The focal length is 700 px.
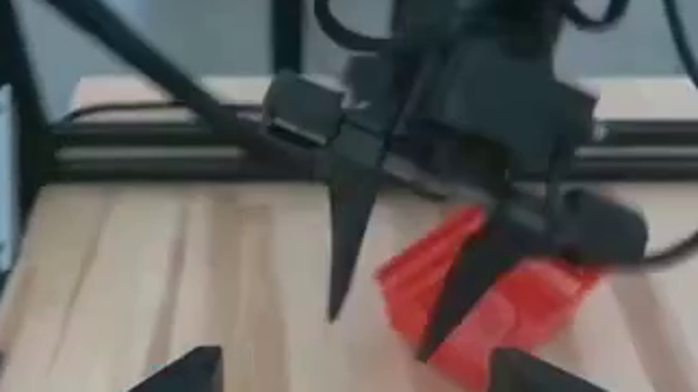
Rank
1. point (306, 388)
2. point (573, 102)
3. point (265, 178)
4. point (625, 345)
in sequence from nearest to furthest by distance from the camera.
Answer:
point (573, 102) → point (306, 388) → point (625, 345) → point (265, 178)

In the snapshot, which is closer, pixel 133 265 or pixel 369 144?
pixel 369 144

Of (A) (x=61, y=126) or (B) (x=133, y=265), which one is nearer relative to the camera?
(B) (x=133, y=265)

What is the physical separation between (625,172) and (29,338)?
551 mm

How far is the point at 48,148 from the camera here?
2.043 ft

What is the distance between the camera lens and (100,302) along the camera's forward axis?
54.0cm

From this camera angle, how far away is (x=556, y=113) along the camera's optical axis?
31.4 centimetres

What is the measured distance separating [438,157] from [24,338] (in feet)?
1.17

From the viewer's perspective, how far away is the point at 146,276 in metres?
0.56

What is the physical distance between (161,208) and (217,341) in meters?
0.16

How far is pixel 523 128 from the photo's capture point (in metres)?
0.32

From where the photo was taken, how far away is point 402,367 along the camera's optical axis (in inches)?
20.32

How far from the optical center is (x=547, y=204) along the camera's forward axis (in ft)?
1.06

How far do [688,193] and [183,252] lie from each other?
0.47m

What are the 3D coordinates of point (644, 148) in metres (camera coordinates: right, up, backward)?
(0.287, 0.045, -0.719)

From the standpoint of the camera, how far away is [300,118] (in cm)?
33.9

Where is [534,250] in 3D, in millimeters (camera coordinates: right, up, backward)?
(83, -25, -324)

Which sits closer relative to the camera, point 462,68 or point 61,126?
point 462,68

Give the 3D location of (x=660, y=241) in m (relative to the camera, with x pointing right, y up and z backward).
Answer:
(0.270, -0.041, -0.637)

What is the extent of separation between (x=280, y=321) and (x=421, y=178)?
239 millimetres

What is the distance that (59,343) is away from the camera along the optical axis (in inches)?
19.94

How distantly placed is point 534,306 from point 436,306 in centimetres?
23.5

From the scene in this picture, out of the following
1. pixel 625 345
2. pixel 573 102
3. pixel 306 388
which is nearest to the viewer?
pixel 573 102
